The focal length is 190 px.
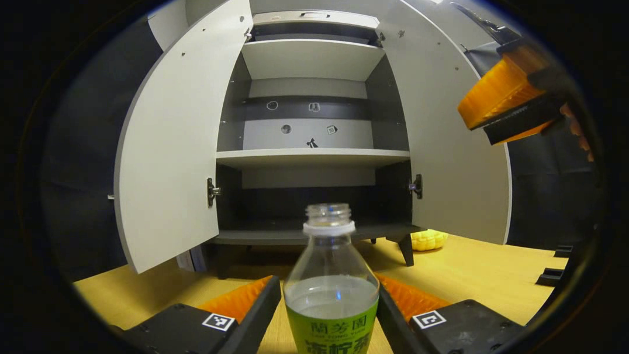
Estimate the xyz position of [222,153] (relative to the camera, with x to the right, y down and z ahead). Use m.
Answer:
(-0.205, -0.063, 0.379)

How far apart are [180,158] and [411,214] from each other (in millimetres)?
509

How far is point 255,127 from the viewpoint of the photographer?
2.231 feet

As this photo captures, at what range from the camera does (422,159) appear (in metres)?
0.37

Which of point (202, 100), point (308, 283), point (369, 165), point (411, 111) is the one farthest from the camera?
point (369, 165)

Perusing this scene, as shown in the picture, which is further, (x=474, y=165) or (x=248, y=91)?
(x=248, y=91)

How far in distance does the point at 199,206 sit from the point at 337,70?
717 millimetres

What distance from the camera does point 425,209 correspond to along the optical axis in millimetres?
361

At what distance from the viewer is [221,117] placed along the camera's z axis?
0.42 metres

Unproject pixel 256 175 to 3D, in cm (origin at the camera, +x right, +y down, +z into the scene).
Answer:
(-20.1, -0.6, 62.6)

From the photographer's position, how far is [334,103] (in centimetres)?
70.3

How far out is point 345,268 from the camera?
10.0cm

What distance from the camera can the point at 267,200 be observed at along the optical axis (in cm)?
62.7

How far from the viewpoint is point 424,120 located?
354 millimetres

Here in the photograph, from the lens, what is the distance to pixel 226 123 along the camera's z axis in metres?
0.47

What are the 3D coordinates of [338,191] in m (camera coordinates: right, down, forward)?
(0.084, 0.057, 0.644)

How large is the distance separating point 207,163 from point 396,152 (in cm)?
42.2

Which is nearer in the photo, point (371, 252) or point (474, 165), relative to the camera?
point (474, 165)

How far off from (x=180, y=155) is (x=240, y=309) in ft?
0.88

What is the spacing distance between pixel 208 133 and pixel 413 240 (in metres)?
0.65

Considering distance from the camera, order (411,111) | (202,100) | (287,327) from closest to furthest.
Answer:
(287,327), (202,100), (411,111)

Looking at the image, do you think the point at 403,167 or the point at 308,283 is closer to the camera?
the point at 308,283

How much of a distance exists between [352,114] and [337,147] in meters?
0.17
